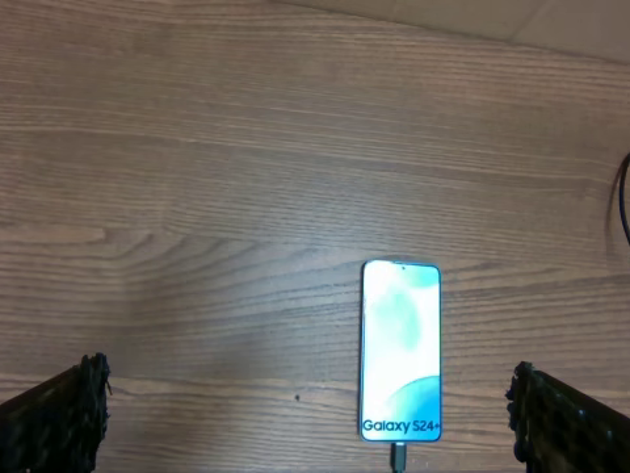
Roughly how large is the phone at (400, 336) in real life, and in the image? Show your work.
Real span ≈ 15.6 cm
Edges: (400, 262), (400, 440)
Span in pixels = 440 - 262 = 178 px
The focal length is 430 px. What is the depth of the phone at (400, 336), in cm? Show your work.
Depth = focal length * real span / span in pixels = 430 * 15.6 / 178 = 37.7 cm
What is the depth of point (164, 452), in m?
0.34
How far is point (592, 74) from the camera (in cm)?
49.3
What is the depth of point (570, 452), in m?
0.08
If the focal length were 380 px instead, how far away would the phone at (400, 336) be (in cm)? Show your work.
Depth = focal length * real span / span in pixels = 380 * 15.6 / 178 = 33.3 cm
